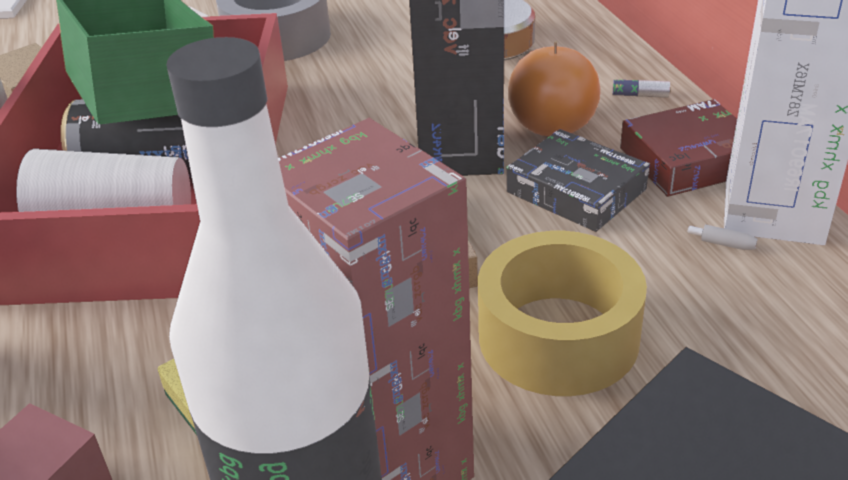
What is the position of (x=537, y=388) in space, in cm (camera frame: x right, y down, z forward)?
(7.0, 9.1, 59.2)

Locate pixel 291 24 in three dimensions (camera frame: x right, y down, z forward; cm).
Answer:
(-12.9, -21.0, 93.8)

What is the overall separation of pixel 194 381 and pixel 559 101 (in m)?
0.486

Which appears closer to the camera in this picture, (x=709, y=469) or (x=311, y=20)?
(x=709, y=469)

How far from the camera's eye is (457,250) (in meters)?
0.439

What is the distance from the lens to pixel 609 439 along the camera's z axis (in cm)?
51.3

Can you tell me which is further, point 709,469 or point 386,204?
point 709,469

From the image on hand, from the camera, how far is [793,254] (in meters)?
0.686

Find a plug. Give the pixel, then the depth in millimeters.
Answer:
[725,237], 690 millimeters

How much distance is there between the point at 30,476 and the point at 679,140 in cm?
52.1

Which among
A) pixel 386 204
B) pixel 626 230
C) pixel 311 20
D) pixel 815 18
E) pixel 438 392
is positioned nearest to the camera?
pixel 386 204

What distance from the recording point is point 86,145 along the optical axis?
755mm

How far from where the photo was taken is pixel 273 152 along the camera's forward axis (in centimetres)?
33.3

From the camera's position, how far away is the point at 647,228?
2.356 feet

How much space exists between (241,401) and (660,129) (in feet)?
1.672

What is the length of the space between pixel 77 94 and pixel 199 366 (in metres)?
0.615

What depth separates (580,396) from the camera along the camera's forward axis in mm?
591

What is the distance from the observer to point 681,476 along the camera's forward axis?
492 mm
